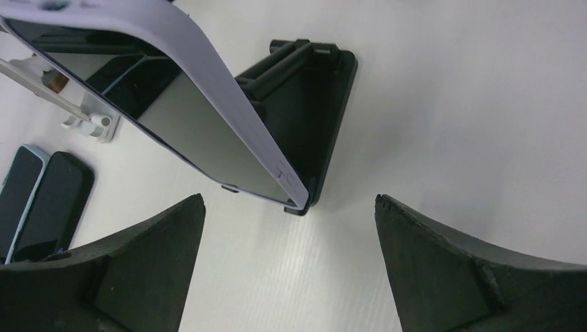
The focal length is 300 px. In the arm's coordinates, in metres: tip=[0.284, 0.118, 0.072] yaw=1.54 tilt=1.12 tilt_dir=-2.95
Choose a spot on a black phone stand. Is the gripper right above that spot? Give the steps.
Black phone stand: pixel (296, 86)
Where the gripper would land: (327, 207)
Offset right in the picture ≈ -0.020 m
Offset up in the picture ≈ 0.090 m
Picture right, in the arm's axes = (cos(yaw), sin(yaw)) = (cos(1.54), sin(1.54)) = (0.031, 1.000)
Picture up, in the arm's axes = (-sin(yaw), cos(yaw)) = (-1.000, 0.031)
Move = offset right × picture right + offset up × picture up = -0.020 × (0.031, 1.000) + 0.090 × (-1.000, 0.031) = (-0.091, -0.017) m
Target = tip + move = (0.284, 0.118) + (-0.091, -0.017) = (0.193, 0.101) m
Distance to move = √((-0.091)² + (-0.017)²) = 0.093 m
Lined up (within 0.02 m)? 0.093 ≥ 0.02, so no
